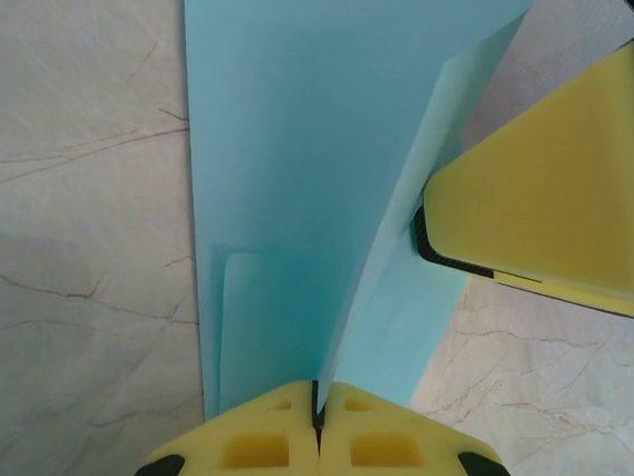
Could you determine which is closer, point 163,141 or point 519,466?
point 163,141

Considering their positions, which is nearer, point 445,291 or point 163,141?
point 163,141

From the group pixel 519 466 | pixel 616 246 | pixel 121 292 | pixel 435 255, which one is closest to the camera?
pixel 616 246

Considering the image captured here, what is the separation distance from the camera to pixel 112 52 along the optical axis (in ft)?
0.272

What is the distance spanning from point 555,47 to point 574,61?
18 millimetres

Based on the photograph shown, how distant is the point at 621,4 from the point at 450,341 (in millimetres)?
248

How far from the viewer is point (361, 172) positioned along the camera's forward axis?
0.116 metres

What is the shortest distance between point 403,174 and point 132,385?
0.291 ft

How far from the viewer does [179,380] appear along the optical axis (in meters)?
0.083

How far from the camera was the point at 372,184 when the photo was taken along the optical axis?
0.118 metres

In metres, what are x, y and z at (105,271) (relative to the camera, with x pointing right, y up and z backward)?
(-0.038, -0.006, -0.078)

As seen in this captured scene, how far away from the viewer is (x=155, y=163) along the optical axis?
85 millimetres

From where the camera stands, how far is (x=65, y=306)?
7.3cm

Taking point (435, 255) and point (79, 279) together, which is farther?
point (435, 255)

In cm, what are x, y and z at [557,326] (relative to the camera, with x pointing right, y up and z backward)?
(9.4, -3.4, -16.9)

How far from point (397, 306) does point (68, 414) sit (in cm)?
7.9

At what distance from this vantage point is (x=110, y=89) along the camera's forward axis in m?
0.082

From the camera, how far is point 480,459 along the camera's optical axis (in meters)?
0.060

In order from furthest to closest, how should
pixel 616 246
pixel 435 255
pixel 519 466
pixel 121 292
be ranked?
pixel 519 466 > pixel 435 255 > pixel 121 292 > pixel 616 246

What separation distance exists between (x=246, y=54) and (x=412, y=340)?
8.4cm

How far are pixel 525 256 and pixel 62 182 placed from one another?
79 mm

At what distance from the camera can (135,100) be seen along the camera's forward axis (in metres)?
0.084

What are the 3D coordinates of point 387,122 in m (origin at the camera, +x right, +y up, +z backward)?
(0.020, 0.033, -0.125)
